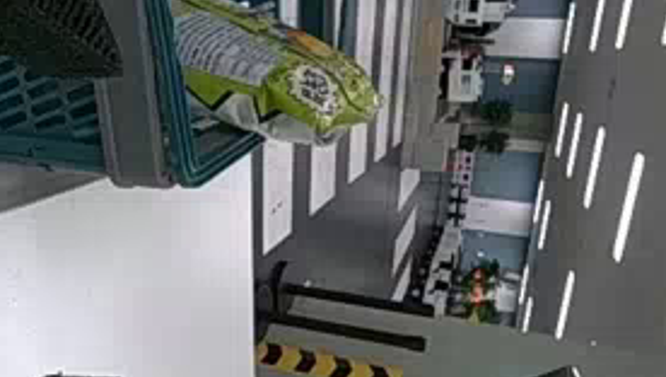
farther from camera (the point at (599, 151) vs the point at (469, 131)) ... the point at (469, 131)
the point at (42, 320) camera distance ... 1.3 ft
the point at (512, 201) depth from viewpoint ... 47.9 ft
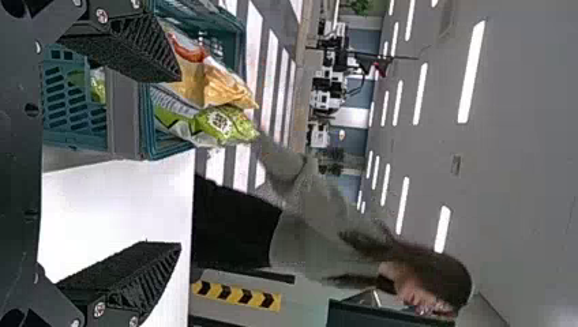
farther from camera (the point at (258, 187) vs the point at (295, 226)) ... the point at (258, 187)
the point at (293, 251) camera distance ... 3.6 ft
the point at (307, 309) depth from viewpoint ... 8.1 ft
